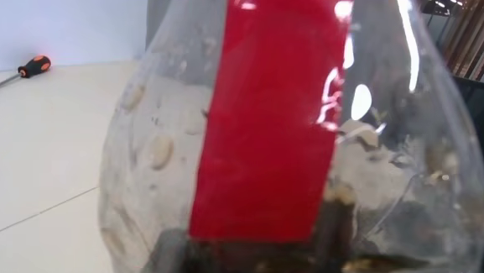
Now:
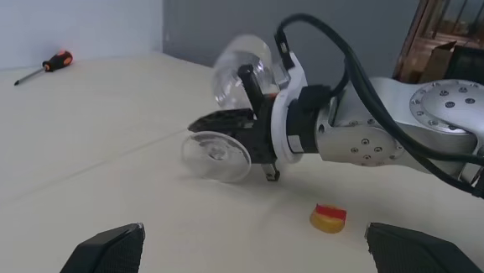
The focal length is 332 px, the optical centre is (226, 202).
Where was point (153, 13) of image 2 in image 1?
[136, 19]
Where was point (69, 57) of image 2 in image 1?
[47, 62]
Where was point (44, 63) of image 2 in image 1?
[20, 68]
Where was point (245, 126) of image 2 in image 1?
moved
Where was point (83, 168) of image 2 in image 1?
[68, 194]
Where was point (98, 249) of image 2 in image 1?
on the gripper
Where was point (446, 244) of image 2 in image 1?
on the gripper
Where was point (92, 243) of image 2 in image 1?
on the gripper
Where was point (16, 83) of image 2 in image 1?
out of view
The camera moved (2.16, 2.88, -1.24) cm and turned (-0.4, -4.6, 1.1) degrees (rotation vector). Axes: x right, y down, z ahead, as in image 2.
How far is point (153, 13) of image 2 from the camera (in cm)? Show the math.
In image 1: (136, 19)
Lens distortion: small
With the camera's turn undone = (136, 19) rotated by (0.4, 4.6, -1.1) degrees = (160, 21)
Disparity in y = 21 - 13 = 8 px, too small to triangulate
Estimated depth ≈ 82.9 cm
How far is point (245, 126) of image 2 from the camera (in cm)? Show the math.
In image 1: it moved, so can't triangulate
Estimated depth ≈ 30.3 cm
